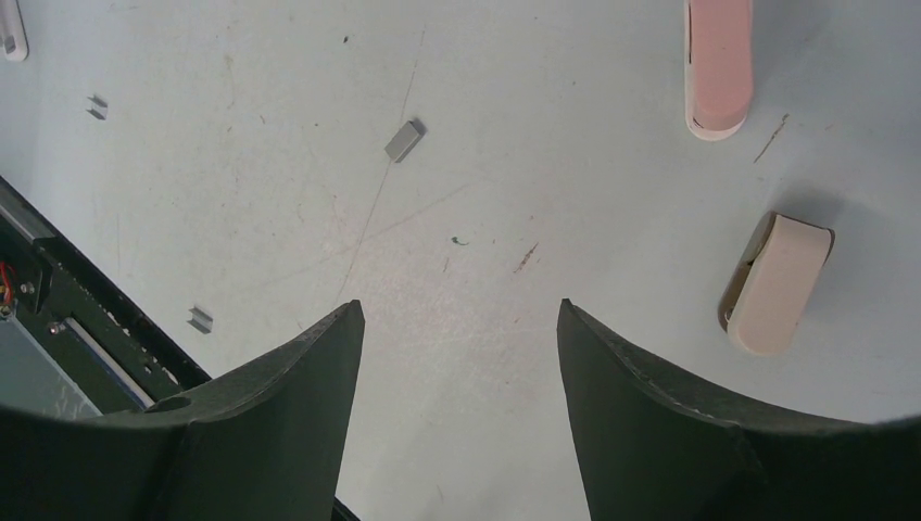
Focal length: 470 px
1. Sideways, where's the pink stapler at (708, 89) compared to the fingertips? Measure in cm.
The lateral offset of the pink stapler at (708, 89) from the gripper fingertips is 10.6 centimetres right.
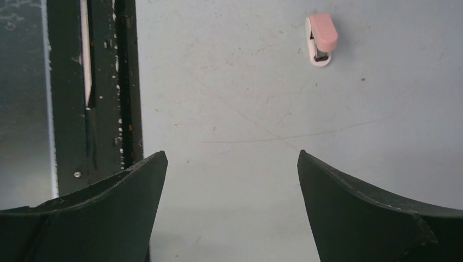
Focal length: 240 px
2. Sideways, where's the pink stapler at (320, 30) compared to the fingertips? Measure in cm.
The lateral offset of the pink stapler at (320, 30) from the gripper fingertips is 10.7 centimetres right.
